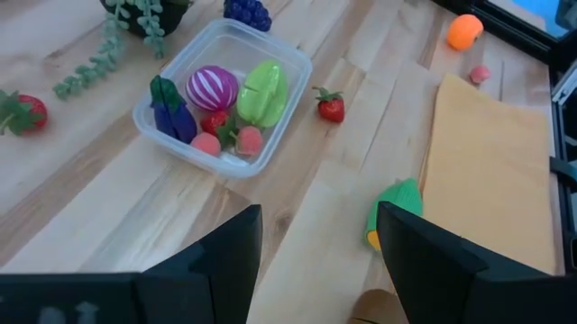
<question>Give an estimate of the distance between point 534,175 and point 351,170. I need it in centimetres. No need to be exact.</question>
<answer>27 cm.</answer>
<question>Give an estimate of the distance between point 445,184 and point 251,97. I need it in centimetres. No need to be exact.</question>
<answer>25 cm.</answer>
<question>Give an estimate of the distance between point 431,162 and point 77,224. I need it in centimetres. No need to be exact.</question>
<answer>37 cm.</answer>
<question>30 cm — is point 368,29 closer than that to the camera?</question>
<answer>No.</answer>
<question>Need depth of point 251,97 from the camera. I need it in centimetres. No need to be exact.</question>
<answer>29 cm.</answer>
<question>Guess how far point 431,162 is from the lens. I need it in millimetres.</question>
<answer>357 mm.</answer>
